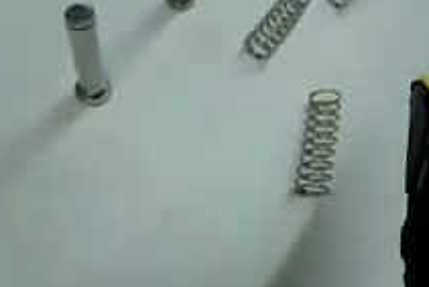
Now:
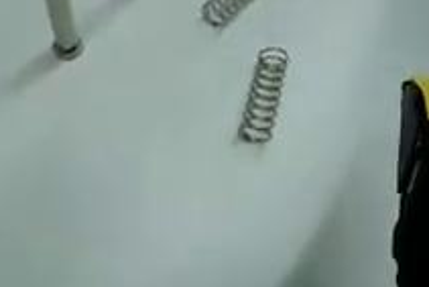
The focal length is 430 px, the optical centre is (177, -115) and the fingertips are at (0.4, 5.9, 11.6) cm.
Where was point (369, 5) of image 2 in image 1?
[415, 28]
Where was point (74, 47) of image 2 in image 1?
[101, 92]
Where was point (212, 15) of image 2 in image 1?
[255, 47]
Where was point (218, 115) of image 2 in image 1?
[269, 165]
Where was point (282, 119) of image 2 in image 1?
[337, 168]
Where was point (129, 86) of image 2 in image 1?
[168, 137]
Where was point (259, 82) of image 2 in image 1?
[311, 128]
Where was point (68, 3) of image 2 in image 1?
[96, 47]
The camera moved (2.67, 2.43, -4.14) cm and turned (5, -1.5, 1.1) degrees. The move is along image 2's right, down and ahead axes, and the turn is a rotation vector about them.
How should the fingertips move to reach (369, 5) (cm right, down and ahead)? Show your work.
In image 1: (415, 28)
Lens distortion: too large to triangulate
Depth by eye: about 24.9 cm
Right of the camera: about 12.3 cm
Down from the camera: about 7.6 cm
From the fingertips = (right, down, depth) - fingertips = (12.3, 7.6, 24.9) - (0.4, 5.9, 11.6) = (11.9, 1.7, 13.3) cm
Between the fingers? no
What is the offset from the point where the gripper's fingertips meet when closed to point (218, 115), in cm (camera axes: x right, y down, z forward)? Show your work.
In image 1: (269, 165)
Lens distortion: too large to triangulate
Depth by eye: about 18.4 cm
Right of the camera: about 1.9 cm
Down from the camera: about 10.9 cm
From the fingertips = (right, down, depth) - fingertips = (1.9, 10.9, 18.4) - (0.4, 5.9, 11.6) = (1.5, 5.0, 6.8) cm
Between the fingers? no
